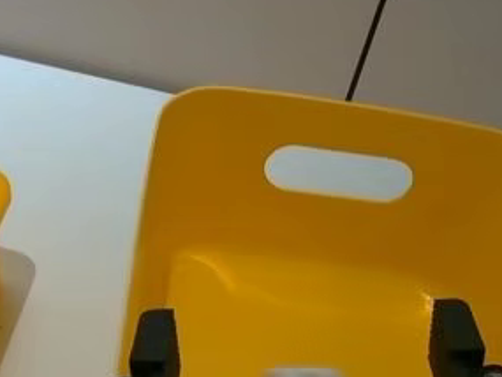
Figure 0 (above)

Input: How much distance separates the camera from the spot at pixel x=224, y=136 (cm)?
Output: 35 cm
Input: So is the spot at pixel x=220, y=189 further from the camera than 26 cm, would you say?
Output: Yes
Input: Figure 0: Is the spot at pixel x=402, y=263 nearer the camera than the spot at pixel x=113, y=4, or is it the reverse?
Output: The spot at pixel x=402, y=263
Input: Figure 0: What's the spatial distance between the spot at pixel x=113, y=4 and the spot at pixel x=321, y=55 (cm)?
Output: 15 cm
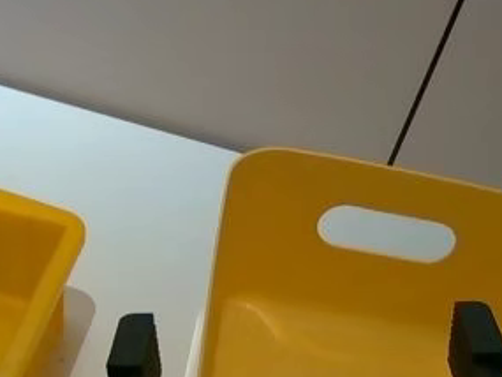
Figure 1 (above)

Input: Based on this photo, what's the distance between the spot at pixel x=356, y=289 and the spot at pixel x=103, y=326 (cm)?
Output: 15 cm
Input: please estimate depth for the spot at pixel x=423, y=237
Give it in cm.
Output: 52 cm
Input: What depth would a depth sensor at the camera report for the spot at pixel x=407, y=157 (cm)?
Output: 54 cm
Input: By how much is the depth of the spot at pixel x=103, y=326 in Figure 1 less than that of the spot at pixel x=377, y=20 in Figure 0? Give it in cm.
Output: 8 cm
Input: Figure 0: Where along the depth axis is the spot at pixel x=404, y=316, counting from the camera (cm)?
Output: 41 cm
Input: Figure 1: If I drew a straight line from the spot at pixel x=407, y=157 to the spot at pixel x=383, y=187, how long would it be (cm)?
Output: 18 cm
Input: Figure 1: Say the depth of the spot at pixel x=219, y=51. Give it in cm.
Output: 51 cm
